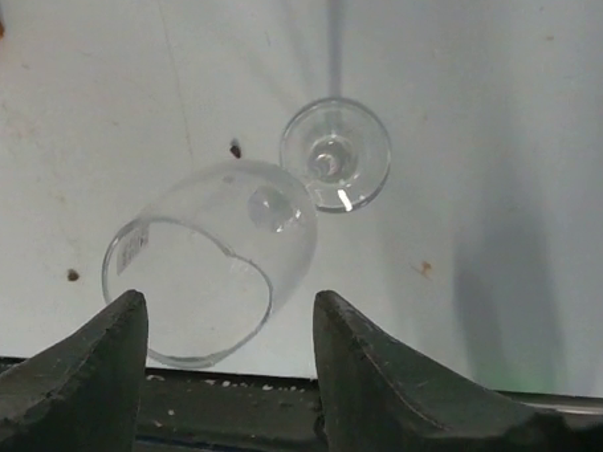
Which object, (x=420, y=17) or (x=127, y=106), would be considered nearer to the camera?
(x=420, y=17)

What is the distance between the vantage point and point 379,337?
0.354 ft

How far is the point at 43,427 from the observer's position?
0.066 m

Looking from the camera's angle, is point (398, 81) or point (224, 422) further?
point (224, 422)

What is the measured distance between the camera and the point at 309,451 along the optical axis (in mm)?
420

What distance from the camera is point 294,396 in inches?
16.23

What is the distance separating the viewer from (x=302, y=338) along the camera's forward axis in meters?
0.400

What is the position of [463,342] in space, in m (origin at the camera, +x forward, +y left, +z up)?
(0.371, -0.100, -0.073)

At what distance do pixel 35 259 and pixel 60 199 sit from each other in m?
0.062

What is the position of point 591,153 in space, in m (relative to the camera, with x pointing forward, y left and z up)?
(0.323, -0.153, 0.039)

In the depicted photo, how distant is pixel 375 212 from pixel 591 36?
14.4 centimetres

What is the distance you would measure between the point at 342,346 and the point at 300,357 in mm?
307

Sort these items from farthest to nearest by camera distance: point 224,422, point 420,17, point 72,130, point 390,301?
point 224,422, point 72,130, point 390,301, point 420,17

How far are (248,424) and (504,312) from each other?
202mm

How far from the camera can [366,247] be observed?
37.0cm

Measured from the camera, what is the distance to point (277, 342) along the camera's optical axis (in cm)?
40.6

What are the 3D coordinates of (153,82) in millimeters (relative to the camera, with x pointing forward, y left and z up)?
(376, 100, 96)

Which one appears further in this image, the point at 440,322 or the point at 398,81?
the point at 440,322

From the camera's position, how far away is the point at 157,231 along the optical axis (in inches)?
16.05

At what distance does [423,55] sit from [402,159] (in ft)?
0.197

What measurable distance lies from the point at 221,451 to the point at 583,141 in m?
0.329

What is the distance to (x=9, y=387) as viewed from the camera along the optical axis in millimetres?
79

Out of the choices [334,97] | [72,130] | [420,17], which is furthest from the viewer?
[72,130]
